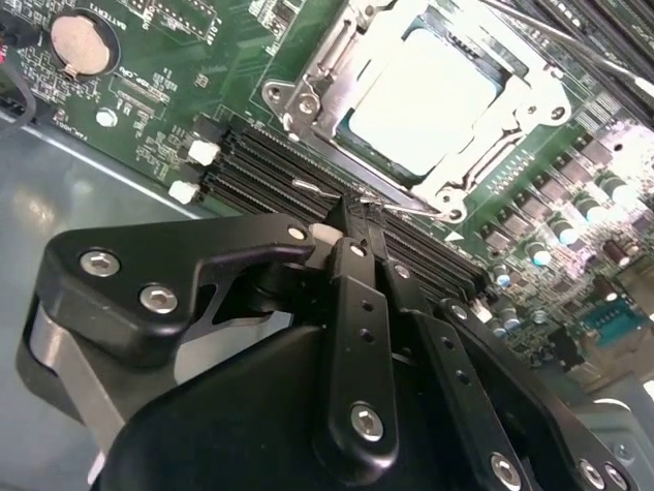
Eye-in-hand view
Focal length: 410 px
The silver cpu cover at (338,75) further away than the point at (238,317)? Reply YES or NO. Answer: YES
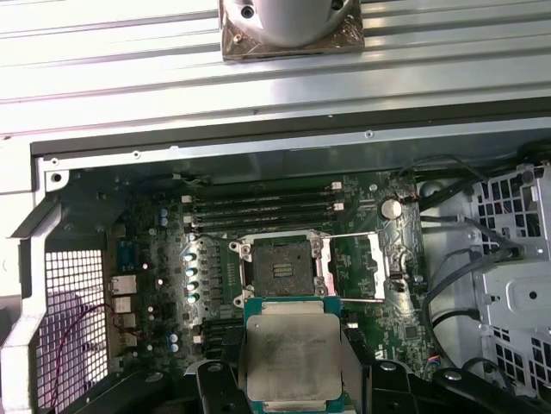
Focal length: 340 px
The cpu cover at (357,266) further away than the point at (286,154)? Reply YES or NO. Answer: YES
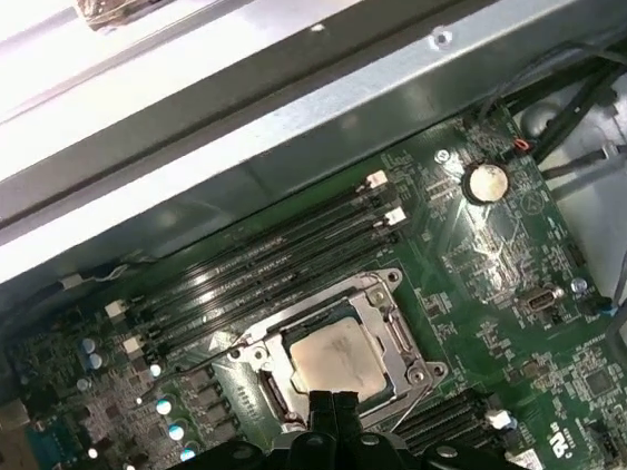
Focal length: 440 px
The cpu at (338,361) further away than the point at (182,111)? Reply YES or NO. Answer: YES
